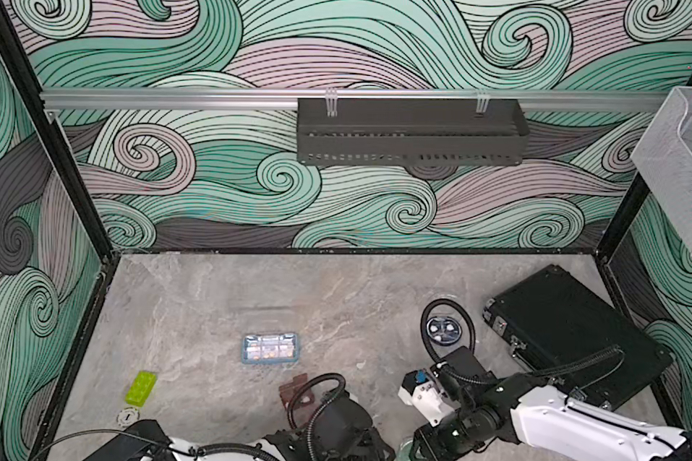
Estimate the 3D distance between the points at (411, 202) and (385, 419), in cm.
49.7
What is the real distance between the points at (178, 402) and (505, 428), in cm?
60.6
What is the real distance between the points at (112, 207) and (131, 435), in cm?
83.1
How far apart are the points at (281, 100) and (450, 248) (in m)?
0.544
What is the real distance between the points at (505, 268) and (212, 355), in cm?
68.5
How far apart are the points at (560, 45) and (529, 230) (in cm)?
44.6
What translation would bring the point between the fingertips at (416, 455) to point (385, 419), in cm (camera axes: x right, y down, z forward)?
-4.0, -3.5, 10.6
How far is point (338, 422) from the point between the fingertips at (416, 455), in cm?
25.2
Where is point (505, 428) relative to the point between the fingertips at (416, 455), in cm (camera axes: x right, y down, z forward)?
7.3, -10.3, -22.7
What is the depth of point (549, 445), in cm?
59.7
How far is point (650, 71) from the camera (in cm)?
95.0
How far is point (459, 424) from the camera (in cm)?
75.8
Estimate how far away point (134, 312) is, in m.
1.127
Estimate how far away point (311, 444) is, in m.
0.697
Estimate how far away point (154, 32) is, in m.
0.889
